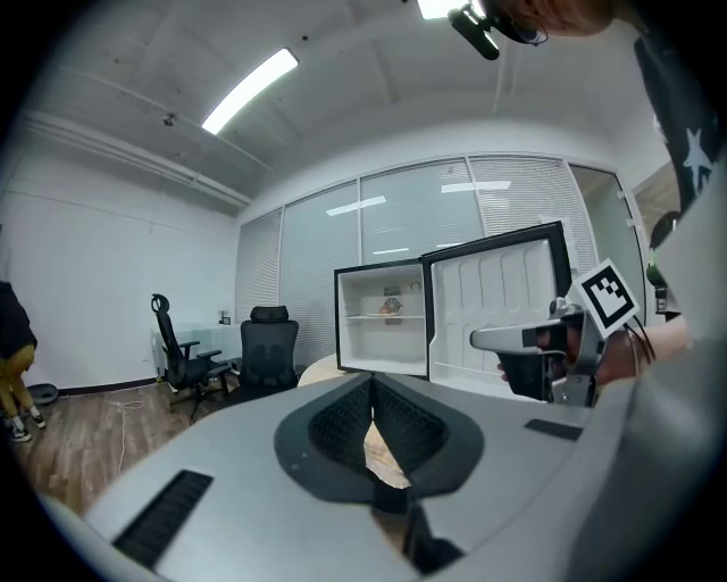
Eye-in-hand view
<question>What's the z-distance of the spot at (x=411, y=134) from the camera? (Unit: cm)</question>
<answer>145.4 cm</answer>
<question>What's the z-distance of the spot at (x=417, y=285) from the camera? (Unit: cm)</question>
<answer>81.7 cm</answer>
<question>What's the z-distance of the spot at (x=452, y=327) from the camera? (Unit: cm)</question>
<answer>48.4 cm</answer>
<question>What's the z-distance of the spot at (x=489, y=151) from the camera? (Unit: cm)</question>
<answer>115.4 cm</answer>
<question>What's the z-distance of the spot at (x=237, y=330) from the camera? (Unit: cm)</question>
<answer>208.6 cm</answer>
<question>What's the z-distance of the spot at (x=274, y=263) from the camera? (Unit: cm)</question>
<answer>203.8 cm</answer>
